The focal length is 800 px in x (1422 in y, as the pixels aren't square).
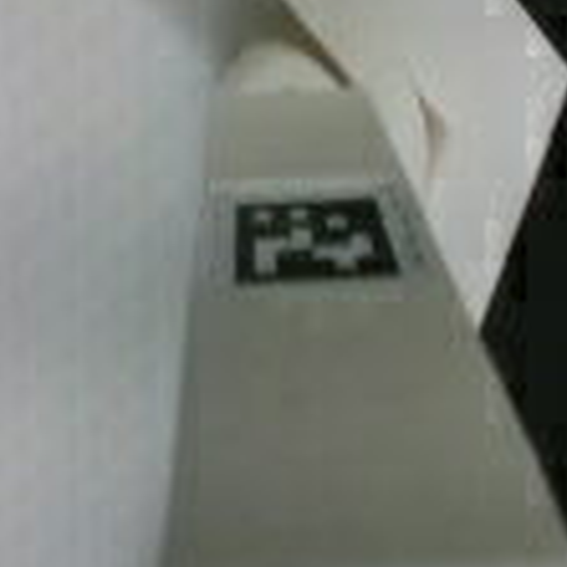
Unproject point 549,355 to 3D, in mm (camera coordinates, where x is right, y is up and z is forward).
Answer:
(72, -11, 218)

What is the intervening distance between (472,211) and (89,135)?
0.089 m

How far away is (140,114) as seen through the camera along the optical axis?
0.628 ft

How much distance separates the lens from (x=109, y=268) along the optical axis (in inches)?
7.69

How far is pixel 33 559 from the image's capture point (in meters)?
0.202

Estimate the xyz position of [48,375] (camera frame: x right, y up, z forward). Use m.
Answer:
(-0.057, -0.013, 0.197)

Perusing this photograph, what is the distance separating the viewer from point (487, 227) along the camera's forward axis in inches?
7.09

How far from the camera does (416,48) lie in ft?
0.562

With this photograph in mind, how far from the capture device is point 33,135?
18.8 cm

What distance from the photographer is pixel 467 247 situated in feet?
0.592

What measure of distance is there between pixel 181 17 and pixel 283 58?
0.085 feet

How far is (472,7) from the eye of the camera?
0.561 ft

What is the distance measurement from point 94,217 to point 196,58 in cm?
3.2

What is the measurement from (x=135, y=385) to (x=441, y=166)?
81 millimetres

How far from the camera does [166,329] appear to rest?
0.200m

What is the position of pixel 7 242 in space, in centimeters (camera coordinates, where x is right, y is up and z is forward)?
(-6.5, 0.5, 19.1)

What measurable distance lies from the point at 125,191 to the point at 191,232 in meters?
0.017
